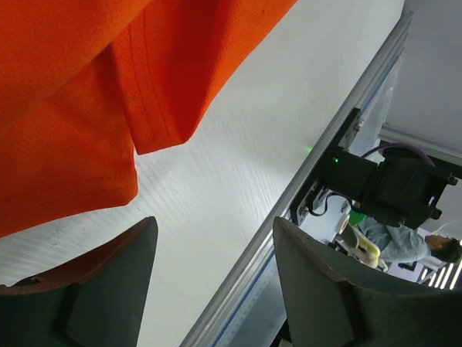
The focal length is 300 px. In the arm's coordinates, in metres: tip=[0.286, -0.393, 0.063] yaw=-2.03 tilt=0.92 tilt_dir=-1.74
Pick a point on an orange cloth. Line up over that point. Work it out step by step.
Orange cloth: at (120, 57)
Spot straight below the gripper: (150, 187)
Gap right in the picture ≈ -0.015 m
Gap up in the picture ≈ 0.076 m
Picture right, in the arm's axes = (cos(yaw), sin(yaw)) = (cos(-2.03), sin(-2.03)) = (-0.443, -0.896)
Picture up, in the arm's axes = (-sin(yaw), cos(yaw)) = (0.896, -0.443)
Move = gap right × picture right + gap up × picture up = -0.015 × (-0.443, -0.896) + 0.076 × (0.896, -0.443) = (0.075, -0.020) m
New position = tip + move = (0.286, -0.393) + (0.075, -0.020) = (0.361, -0.413) m
Distance to move = √(0.075² + (-0.020)²) = 0.078 m
Lined up to begin with (within 0.02 m)? 0.078 ≥ 0.02, so no
